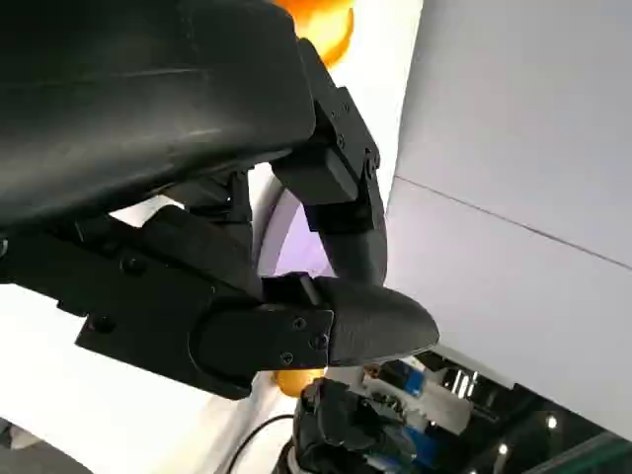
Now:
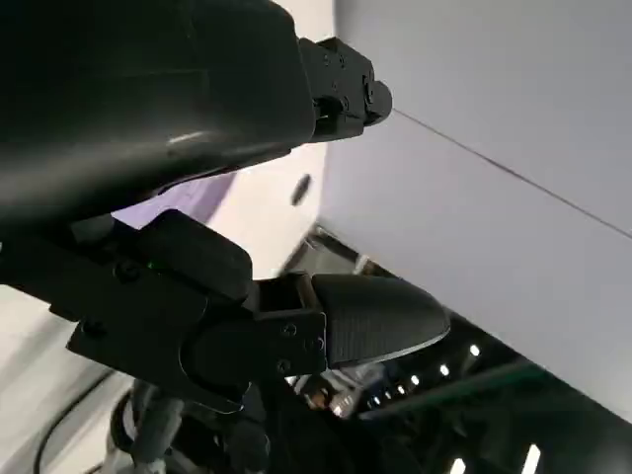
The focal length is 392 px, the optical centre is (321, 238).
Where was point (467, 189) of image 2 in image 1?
[518, 253]
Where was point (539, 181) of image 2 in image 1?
[583, 240]
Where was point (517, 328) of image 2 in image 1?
[578, 386]
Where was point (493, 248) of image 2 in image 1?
[546, 306]
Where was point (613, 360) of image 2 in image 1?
out of view
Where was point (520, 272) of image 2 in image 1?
[575, 326]
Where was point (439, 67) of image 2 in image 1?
[490, 157]
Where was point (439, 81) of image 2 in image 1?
[490, 167]
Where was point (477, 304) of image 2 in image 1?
[534, 366]
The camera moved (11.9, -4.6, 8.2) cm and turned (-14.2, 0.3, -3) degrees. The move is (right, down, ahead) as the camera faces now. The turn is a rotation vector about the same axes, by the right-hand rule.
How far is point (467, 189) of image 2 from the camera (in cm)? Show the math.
In image 1: (518, 253)
Lens distortion: small
With the camera's turn undone = (518, 253) rotated by (14.2, -0.3, 3) degrees = (521, 165)
Parallax in x = 521 - 467 = 54 px
Pixels from centre = 521 - 321 = 200 px
Depth = (focal length * move right - pixels from centre * move ahead) / parallax = (392 * 11.9 - 200 * 8.2) / 54 = (4664.8 - 1640) / 54 = 3024.8 / 54 = 56.0 cm
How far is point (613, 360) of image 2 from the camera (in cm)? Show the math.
In image 1: out of view, so can't triangulate
Depth: about 62.3 cm
